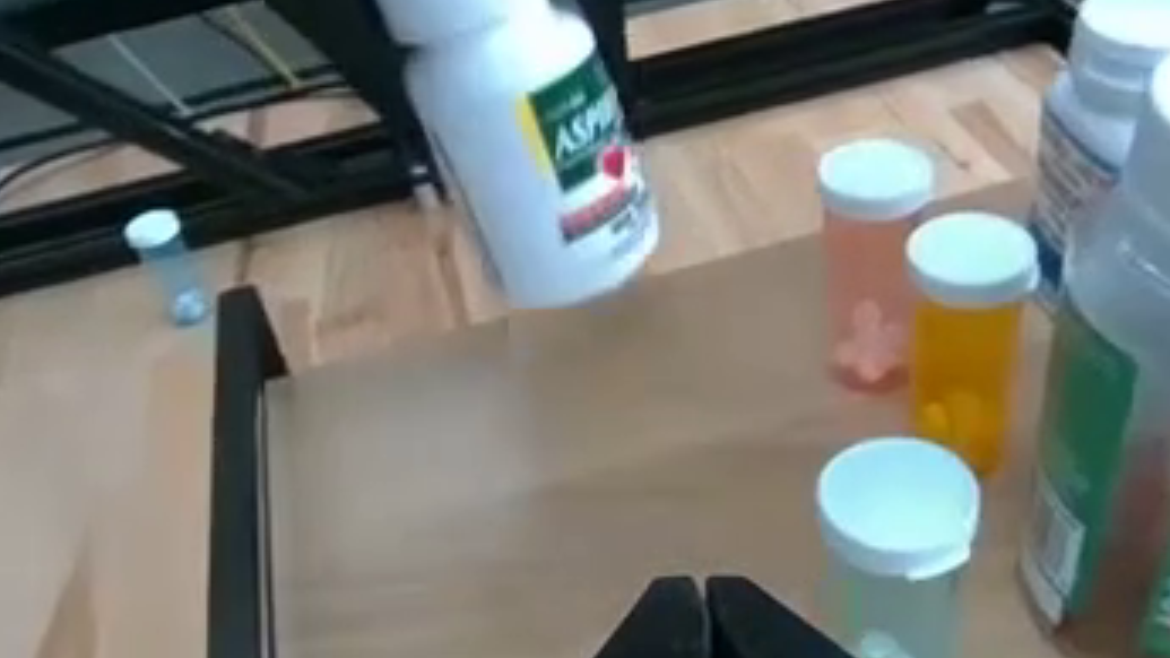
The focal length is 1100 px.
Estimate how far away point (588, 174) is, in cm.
24.8
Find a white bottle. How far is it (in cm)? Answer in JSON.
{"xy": [510, 89], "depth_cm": 23.1}
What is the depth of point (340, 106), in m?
0.795
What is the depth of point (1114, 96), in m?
0.246
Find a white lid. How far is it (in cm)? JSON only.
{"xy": [897, 483], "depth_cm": 18.6}
